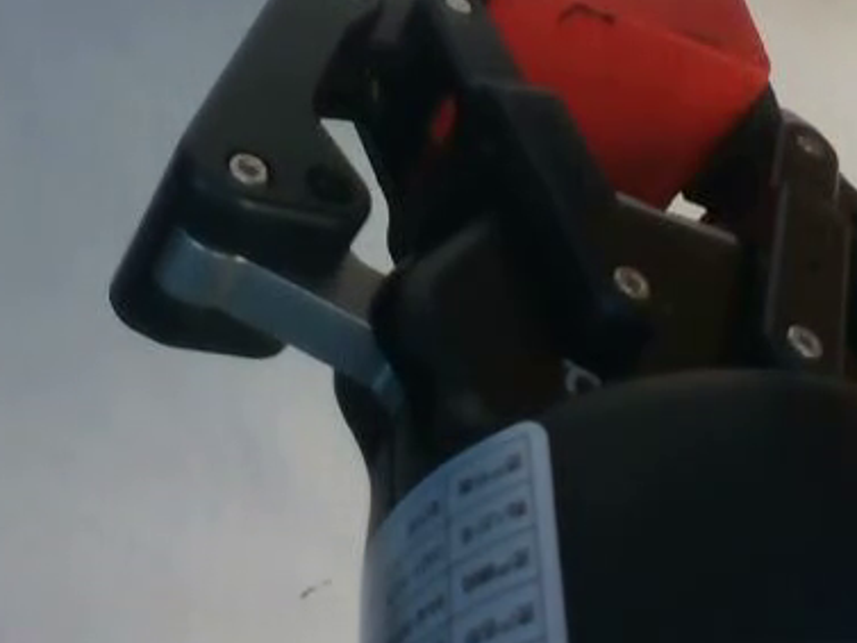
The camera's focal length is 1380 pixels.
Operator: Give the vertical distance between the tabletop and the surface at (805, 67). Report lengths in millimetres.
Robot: 0 mm
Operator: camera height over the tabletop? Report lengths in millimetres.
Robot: 304 mm
